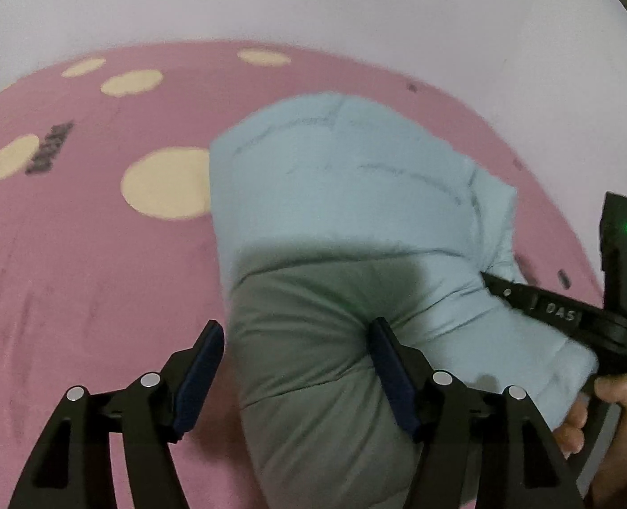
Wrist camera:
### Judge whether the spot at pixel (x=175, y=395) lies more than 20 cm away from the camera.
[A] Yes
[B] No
B

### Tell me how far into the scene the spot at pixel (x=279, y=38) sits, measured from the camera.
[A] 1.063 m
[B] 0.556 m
B

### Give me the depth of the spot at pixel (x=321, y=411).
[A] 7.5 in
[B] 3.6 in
B

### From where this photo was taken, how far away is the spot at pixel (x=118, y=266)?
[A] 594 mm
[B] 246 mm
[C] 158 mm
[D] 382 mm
C

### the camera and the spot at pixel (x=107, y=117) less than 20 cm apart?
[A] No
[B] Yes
A

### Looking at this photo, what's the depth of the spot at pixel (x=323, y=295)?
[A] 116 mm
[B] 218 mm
A

